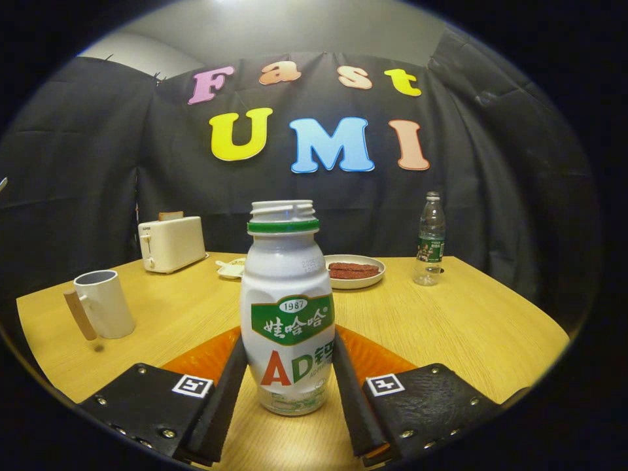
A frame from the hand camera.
How far back from the lens is the orange coaster located at [201, 358]?
[A] 4.8 in
[B] 6.8 in
[C] 3.3 in
-> [C] 3.3 in
What's the z-distance of the spot at pixel [148, 182] from the camera?
[A] 67.4 in
[B] 12.8 in
[C] 38.7 in
[D] 22.3 in
-> [C] 38.7 in
Tell me which of the wooden table located at [456, 328] and the small white dish located at [231, 268] sits nearer to the lens.
[A] the wooden table
[B] the small white dish
-> [A] the wooden table
How much farther from the camera is the spot at pixel [386, 332] than the spot at pixel [292, 228]?
[A] 6.7 in
[B] 9.6 in
-> [A] 6.7 in
the spot at pixel [113, 202] vs the white juice bottle located at [287, 307], which is further away
[A] the white juice bottle located at [287, 307]
[B] the spot at pixel [113, 202]
-> [B] the spot at pixel [113, 202]
Estimate the real-world distance between the small white dish located at [231, 268] and the white toaster located at [171, 243].
[A] 4.6 in
[B] 8.3 in
[C] 14.9 in
[D] 26.7 in
-> [B] 8.3 in
hey which is further back, the white toaster located at [171, 243] or the spot at pixel [211, 154]
[A] the spot at pixel [211, 154]
[B] the white toaster located at [171, 243]
-> [A] the spot at pixel [211, 154]
Which is at a greater distance from the camera, the spot at pixel [470, 275] or the spot at pixel [423, 193]?
[A] the spot at pixel [470, 275]
[B] the spot at pixel [423, 193]
-> [B] the spot at pixel [423, 193]
